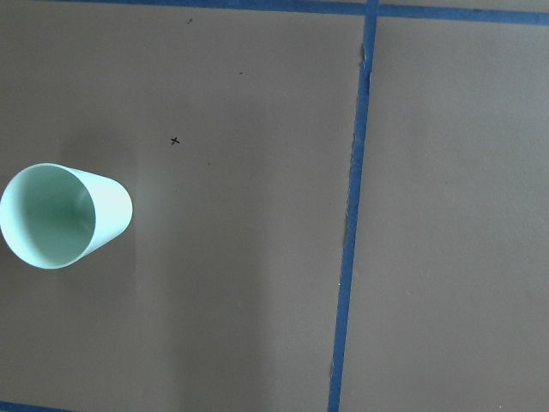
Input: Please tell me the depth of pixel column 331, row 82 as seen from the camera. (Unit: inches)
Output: I'd estimate 13.6 inches.
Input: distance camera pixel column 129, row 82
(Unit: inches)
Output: The depth is 14.1 inches.
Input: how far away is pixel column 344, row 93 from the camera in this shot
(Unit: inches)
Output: Roughly 13.6 inches from the viewpoint.
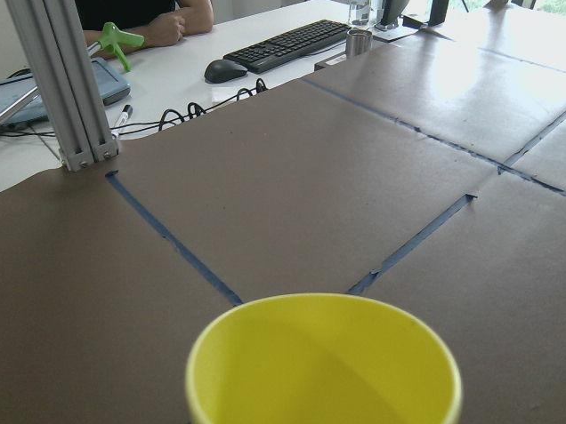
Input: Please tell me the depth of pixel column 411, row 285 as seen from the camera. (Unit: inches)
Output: I'd estimate 15.6 inches.
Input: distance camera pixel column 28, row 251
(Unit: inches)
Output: The depth is 17.3 inches.
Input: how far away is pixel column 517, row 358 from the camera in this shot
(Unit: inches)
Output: Roughly 13.3 inches from the viewpoint.
